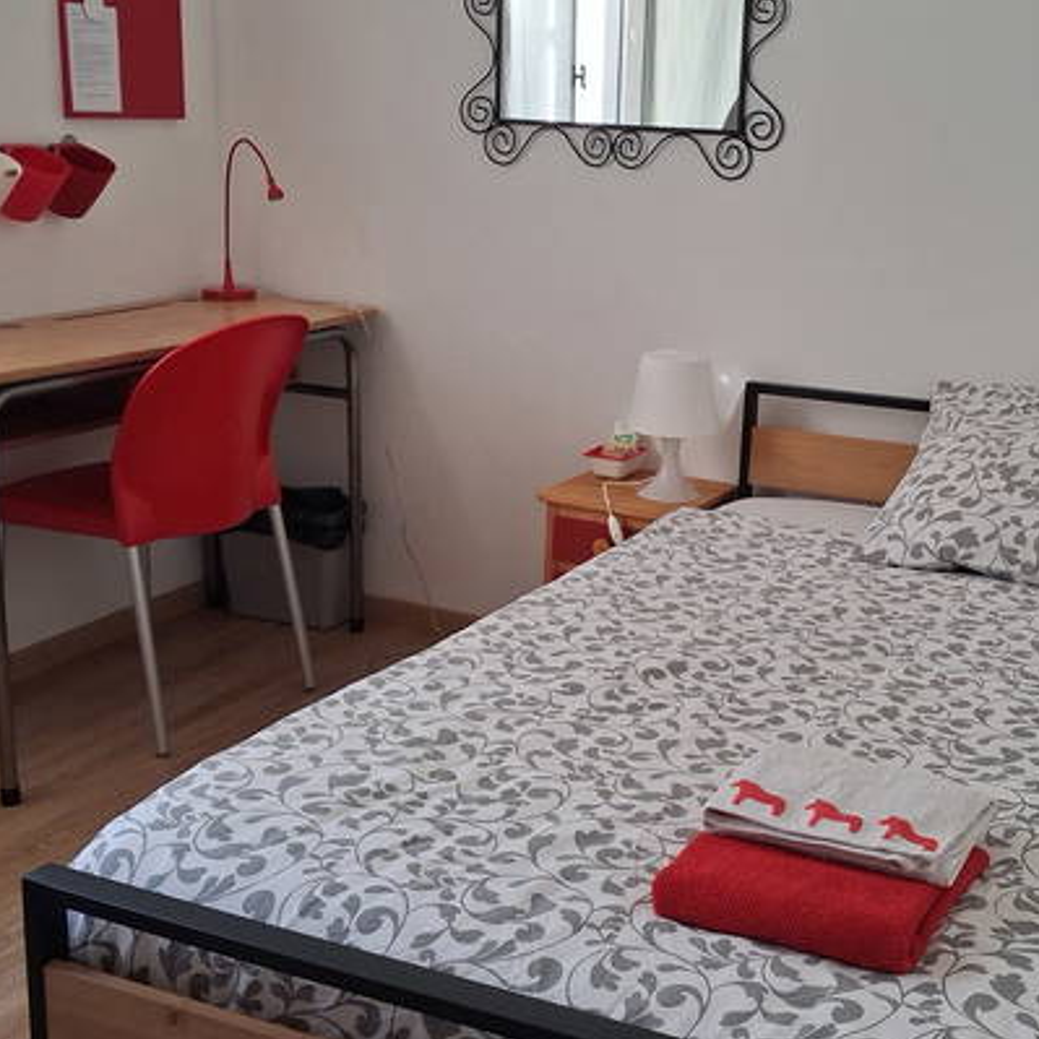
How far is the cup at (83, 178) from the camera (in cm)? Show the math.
Edge pixels: (72, 135), (72, 221)
Physical span: about 17.6 cm
Span in the image = 221 - 135 = 86 px
Focal length: about 1600 px
Distance from the camera = focal length * physical span / span in the image = 1600 * 17.6 / 86 = 327.4 cm
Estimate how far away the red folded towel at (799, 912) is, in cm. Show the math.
Edge pixels: (650, 884), (957, 903)
Physical span: about 30.7 cm
Span in the image = sqrt((957 - 650)^2 + (903 - 884)^2) = 308 px
Distance from the camera = focal length * physical span / span in the image = 1600 * 30.7 / 308 = 159.5 cm
